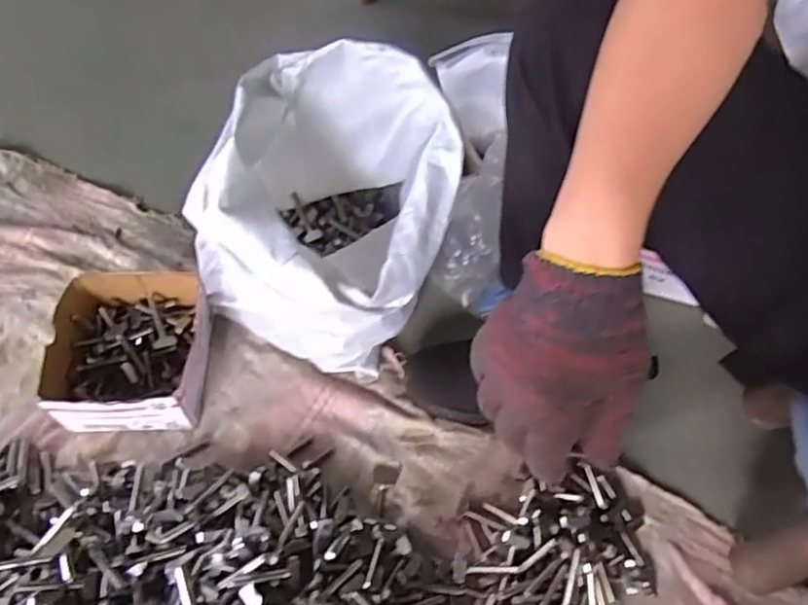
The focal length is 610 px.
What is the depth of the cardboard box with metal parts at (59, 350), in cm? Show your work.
Endpoints: (45, 353), (208, 353)
Actual size ~ 17.1 cm
Size in the image = 208 - 45 = 163 px
Depth = focal length * actual size / size in the image = 610 * 17.1 / 163 = 64.0 cm
